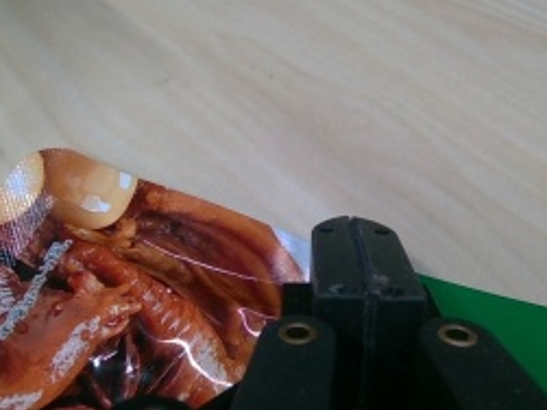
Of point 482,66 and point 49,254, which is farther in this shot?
point 482,66

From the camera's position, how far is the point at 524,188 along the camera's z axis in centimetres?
13.1

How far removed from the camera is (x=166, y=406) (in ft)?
0.197

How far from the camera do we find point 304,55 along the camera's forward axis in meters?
0.170

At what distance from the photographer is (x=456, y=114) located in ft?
0.489

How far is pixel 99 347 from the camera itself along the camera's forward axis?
92 mm

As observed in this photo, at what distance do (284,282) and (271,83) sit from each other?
0.091 m

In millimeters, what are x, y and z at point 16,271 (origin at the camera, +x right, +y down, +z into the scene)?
(-66, 17, 124)

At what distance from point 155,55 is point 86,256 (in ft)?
0.274

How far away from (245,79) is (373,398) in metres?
0.119

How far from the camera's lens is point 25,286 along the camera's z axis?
12.1 centimetres

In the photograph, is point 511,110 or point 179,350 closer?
point 179,350

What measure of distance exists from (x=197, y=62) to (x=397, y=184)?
0.085m

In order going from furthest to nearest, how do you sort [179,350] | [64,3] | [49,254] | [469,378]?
[64,3]
[49,254]
[179,350]
[469,378]

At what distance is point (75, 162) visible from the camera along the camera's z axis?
0.473 ft

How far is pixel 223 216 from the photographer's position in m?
0.129

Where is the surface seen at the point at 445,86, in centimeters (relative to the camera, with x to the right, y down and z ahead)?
(5.8, -4.0, 15.7)

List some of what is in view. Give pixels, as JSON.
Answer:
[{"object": "red pouch", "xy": [75, 310]}]
